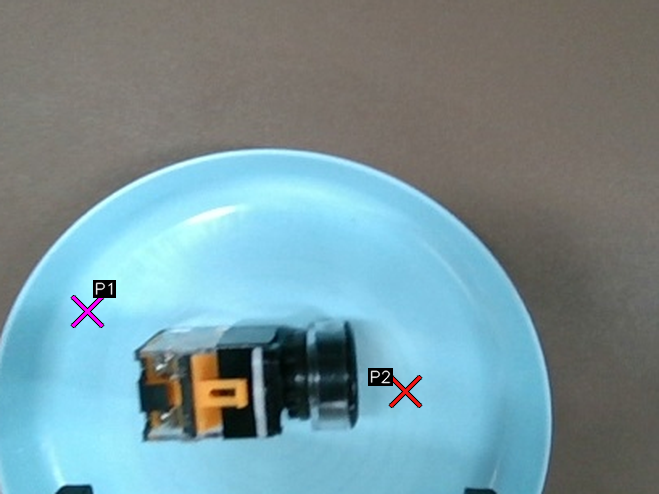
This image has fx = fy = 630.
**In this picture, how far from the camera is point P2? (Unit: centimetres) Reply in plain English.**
I'd say 21.5cm.

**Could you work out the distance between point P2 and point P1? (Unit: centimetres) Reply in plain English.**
Close to 11.2cm.

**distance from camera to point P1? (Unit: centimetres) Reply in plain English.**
20.9cm from the camera.

